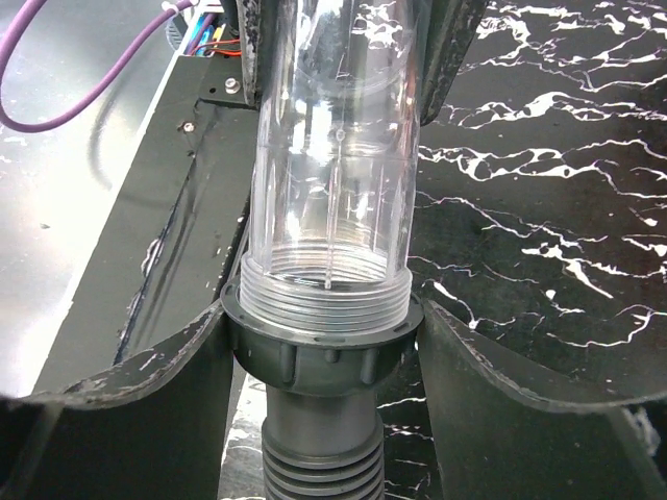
Question: Where does the ribbed hose seen at <317, 469> sit laterally compared with the fingertips?
Answer: It's 0.5 centimeters left.

Question: For this image, determine the depth of the ribbed hose seen at <317, 469>.
Answer: 12.9 centimeters, roughly.

